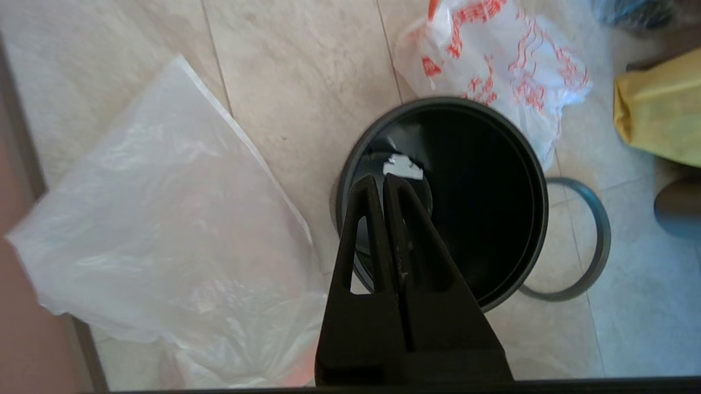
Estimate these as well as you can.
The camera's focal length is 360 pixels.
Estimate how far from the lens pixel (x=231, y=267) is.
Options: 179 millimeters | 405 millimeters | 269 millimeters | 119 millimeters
405 millimeters
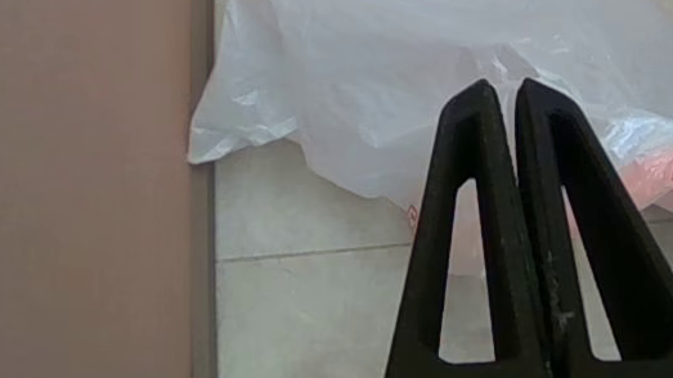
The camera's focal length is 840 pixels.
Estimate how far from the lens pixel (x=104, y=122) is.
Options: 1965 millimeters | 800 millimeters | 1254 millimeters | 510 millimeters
510 millimeters
